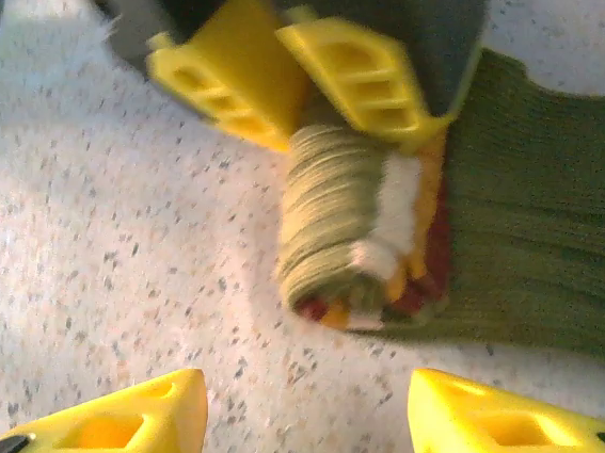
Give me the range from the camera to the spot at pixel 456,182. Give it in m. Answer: around 0.122 metres
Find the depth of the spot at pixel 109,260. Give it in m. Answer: around 0.152 metres
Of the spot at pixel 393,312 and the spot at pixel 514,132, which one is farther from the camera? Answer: the spot at pixel 514,132
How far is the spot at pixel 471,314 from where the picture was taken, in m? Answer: around 0.110 metres
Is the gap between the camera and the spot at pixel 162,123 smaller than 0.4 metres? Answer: yes
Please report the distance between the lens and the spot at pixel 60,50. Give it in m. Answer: around 0.215 metres
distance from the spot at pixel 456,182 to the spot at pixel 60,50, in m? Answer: around 0.209 metres
